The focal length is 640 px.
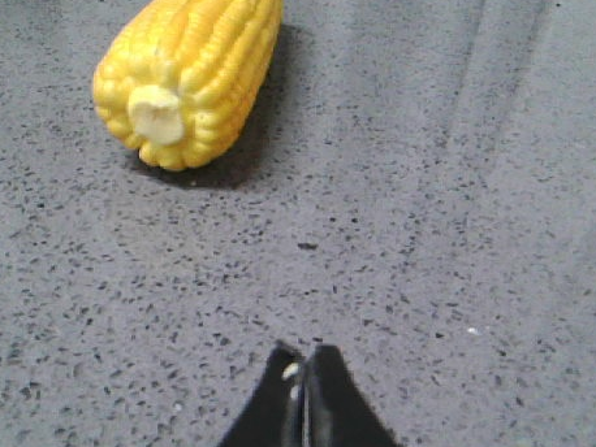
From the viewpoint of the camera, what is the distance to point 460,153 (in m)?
0.26

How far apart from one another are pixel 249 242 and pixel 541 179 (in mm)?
126

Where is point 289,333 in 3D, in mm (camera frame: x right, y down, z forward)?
(-2, 30, 176)

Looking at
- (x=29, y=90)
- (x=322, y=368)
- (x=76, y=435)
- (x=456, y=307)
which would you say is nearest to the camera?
(x=322, y=368)

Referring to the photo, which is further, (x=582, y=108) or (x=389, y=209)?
(x=582, y=108)

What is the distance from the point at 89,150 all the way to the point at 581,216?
0.18 meters

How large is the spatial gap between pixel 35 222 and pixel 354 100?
0.489ft

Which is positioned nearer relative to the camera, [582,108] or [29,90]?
[29,90]

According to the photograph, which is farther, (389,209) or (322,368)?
(389,209)

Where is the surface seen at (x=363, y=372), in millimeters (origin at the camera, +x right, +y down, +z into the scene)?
(17, 39, 169)

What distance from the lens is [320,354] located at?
112 mm

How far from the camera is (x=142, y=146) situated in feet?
0.69

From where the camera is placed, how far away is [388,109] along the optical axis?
284 mm

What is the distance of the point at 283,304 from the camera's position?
184 mm

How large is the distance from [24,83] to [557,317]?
8.68 inches

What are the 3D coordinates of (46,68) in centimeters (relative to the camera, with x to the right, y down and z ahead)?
(-10.8, -6.7, 27.5)

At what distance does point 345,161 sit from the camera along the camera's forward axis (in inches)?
9.70

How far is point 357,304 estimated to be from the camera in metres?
0.19

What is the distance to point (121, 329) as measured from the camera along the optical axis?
0.560ft

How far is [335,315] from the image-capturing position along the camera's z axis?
0.18m

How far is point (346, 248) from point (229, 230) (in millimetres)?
39

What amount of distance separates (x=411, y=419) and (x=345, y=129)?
0.14 m

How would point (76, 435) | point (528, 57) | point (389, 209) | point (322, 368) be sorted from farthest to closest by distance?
point (528, 57) → point (389, 209) → point (76, 435) → point (322, 368)
